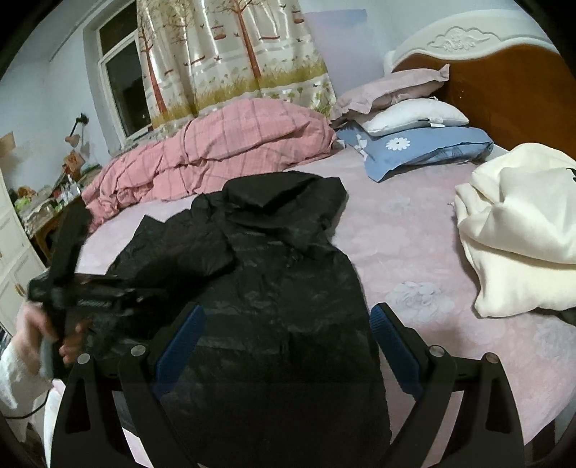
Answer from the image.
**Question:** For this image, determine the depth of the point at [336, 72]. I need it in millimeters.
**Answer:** 1023mm

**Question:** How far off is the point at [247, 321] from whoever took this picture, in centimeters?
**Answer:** 23.7cm

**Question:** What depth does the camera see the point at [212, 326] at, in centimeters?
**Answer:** 23.7cm

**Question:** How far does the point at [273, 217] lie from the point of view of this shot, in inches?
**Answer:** 15.4in

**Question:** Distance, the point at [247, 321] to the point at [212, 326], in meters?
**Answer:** 0.044m

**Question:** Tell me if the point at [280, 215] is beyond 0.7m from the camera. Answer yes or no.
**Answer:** no

